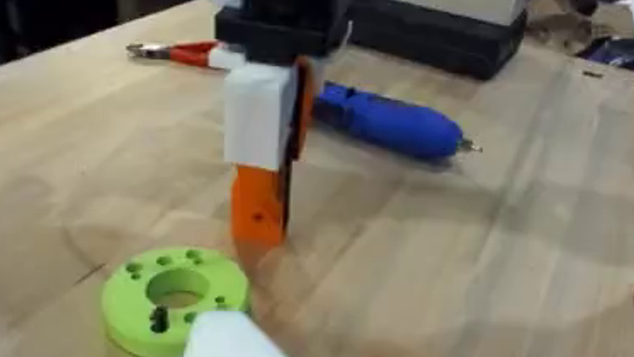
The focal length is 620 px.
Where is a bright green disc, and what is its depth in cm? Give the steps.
Position in the image: (196, 272)
Endpoints: (112, 339), (226, 258)
Span in the image = √((226 − 112)² + (339 − 258)²) = 140 px
True span ≈ 8.6 cm
Depth = focal length × true span / span in the image = 620 × 8.6 / 140 = 38.1 cm
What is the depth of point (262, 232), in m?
0.46
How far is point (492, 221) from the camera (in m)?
0.53
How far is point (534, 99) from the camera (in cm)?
76.4
